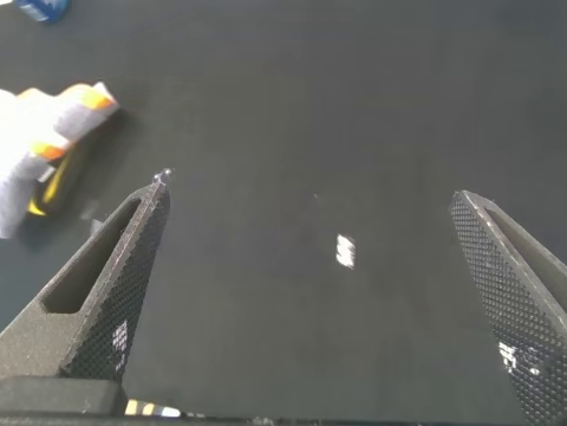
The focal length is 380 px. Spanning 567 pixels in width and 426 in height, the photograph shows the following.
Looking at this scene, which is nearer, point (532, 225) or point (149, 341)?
point (532, 225)

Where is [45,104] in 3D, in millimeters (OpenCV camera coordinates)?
(-294, -133, 466)

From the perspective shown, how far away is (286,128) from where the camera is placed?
0.46 metres

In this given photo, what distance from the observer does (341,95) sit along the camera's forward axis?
1.479 feet

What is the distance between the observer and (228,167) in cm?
46.6

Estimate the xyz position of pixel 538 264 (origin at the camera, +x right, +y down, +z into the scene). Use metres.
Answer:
(0.064, 0.013, 0.097)

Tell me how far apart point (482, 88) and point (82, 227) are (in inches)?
20.14

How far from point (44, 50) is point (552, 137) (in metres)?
0.72

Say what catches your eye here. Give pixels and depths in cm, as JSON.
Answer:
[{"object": "yellow towel", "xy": [53, 182], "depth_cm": 49.9}]

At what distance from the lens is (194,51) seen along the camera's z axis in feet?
1.73

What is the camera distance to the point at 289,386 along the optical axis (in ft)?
1.26

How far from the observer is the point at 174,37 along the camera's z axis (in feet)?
1.79

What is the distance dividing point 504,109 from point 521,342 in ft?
1.24

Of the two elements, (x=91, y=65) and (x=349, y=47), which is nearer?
(x=349, y=47)

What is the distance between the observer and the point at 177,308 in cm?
43.8

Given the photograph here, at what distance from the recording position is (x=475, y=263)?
0.11 m

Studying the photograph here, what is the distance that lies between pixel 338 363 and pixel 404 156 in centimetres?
22.4

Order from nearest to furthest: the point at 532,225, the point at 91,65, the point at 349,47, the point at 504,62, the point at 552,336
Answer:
the point at 552,336, the point at 532,225, the point at 504,62, the point at 349,47, the point at 91,65
